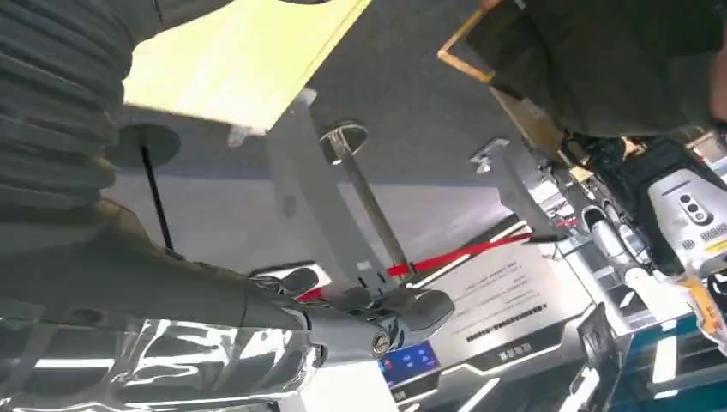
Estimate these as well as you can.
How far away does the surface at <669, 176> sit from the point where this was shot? 1.46 metres
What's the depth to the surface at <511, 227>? 7.03 metres
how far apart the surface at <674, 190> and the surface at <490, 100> 1.46 metres
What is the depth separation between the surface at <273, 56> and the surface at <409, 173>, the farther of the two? 2.67 metres
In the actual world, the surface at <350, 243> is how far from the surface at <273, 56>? 0.95 metres
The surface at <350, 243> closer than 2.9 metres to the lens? yes
